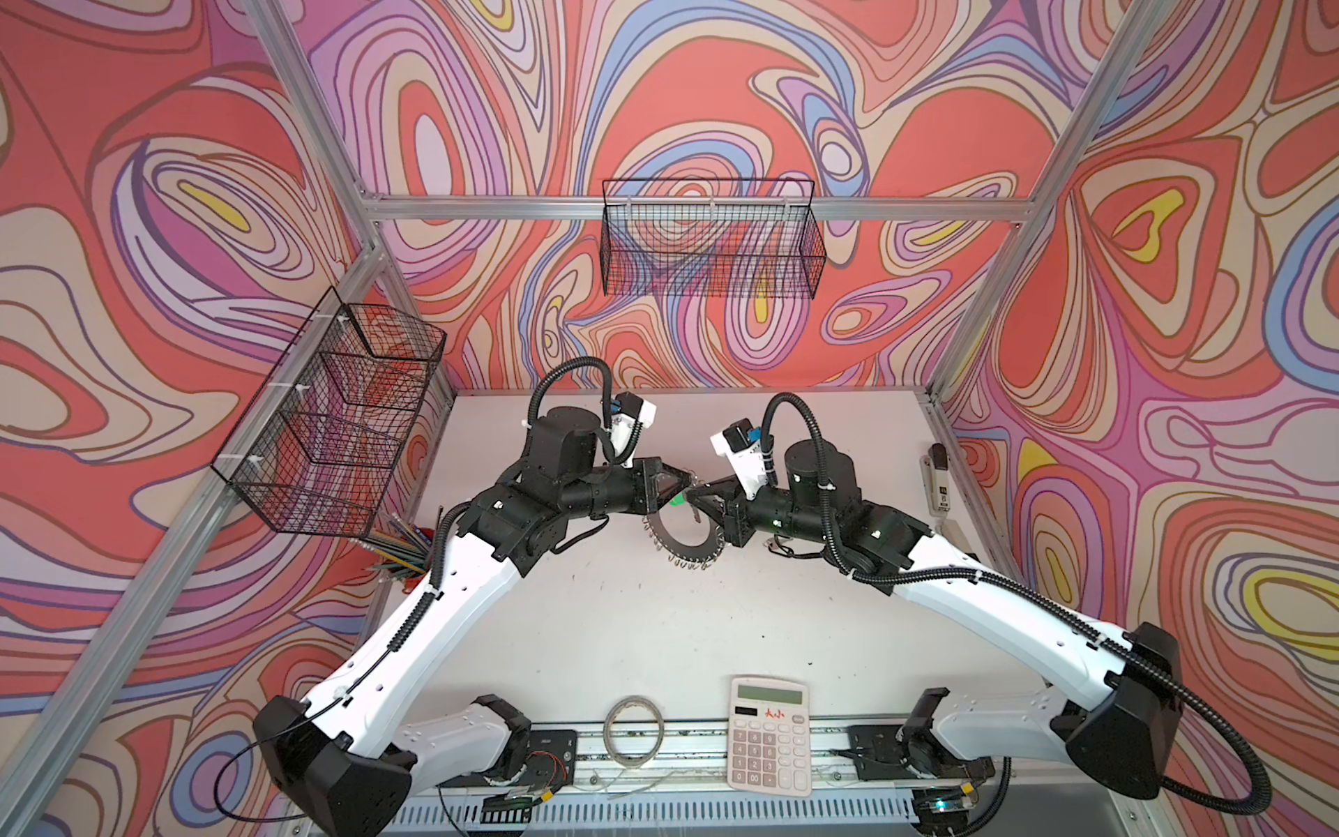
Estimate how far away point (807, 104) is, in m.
0.833
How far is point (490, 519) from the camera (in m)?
0.487
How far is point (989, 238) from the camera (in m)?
0.994
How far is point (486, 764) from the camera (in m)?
0.612
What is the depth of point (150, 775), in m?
0.538
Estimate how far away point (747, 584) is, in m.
0.927
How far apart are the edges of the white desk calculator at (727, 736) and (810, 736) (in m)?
0.122
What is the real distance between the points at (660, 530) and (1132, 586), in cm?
69.4
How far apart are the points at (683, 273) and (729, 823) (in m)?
0.940
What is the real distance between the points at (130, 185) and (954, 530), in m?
1.255
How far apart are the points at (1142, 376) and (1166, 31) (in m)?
0.477
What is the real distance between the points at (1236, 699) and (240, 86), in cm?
147.3
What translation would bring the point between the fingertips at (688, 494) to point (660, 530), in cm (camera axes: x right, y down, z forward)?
-4.0, 5.8, 5.3
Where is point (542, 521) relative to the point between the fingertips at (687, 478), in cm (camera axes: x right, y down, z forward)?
-14.7, 2.9, -18.3
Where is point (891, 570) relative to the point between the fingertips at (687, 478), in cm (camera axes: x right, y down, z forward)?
19.9, 8.0, -16.9
